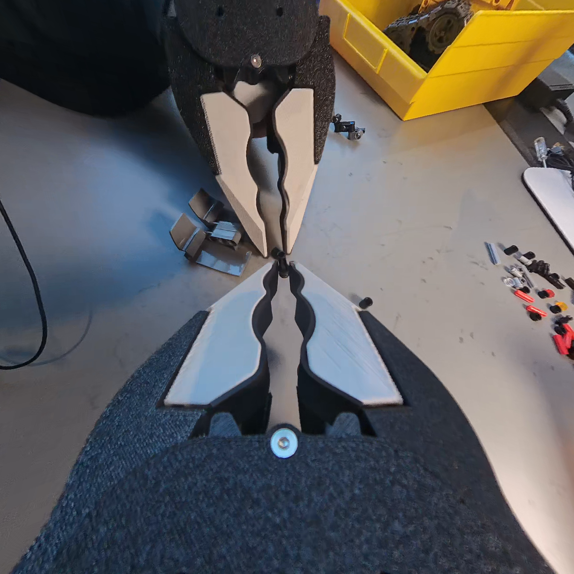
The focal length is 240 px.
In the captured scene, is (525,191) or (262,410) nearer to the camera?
(262,410)

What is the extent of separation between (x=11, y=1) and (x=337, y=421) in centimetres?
35.9

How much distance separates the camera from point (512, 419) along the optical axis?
0.173 meters

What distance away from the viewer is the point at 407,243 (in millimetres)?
224

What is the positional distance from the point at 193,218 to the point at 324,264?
0.113m

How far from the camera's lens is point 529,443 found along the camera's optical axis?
0.550 ft

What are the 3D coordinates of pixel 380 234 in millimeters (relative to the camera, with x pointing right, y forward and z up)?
(86, 222, 48)

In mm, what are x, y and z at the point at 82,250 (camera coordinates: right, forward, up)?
(-144, 169, 26)

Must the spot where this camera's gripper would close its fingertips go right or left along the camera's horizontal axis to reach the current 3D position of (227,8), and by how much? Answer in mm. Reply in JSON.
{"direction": "left", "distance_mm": 29}

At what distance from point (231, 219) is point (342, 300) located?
136 millimetres

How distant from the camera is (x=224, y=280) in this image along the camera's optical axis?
0.586 ft

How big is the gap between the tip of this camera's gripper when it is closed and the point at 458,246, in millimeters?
187

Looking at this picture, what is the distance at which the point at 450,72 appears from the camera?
0.861ft

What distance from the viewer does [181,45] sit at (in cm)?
12.4

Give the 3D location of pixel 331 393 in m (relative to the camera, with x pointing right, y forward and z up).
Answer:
(0.012, 0.067, -0.030)

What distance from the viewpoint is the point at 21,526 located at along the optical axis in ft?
0.365

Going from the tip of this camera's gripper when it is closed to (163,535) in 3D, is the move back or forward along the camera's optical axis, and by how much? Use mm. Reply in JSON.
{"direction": "back", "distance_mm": 113}

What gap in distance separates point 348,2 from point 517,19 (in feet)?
0.608

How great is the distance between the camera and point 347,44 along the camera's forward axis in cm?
30.8

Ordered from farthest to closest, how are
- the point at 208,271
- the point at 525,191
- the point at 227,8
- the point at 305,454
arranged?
the point at 525,191
the point at 208,271
the point at 227,8
the point at 305,454

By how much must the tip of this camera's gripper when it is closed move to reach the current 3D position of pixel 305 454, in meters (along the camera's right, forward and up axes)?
(0.004, -0.103, -0.049)

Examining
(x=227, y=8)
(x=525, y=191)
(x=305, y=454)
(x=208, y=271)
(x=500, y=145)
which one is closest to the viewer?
(x=305, y=454)

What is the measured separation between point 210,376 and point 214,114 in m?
0.143

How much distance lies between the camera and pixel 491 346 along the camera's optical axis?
0.194 meters

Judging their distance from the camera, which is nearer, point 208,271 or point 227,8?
point 227,8

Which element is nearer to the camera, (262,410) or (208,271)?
(262,410)

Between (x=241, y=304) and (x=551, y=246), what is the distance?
13.53 inches
